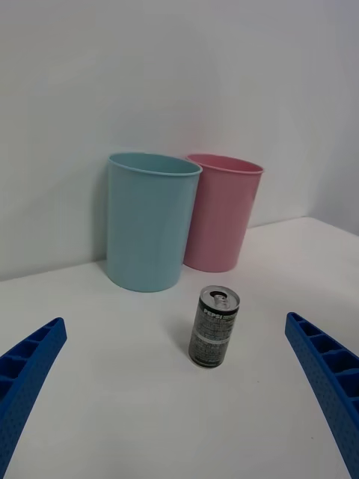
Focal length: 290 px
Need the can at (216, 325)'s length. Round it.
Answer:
11 centimetres
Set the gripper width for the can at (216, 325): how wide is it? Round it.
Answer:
5 centimetres
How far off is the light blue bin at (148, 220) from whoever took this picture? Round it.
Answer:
48 centimetres
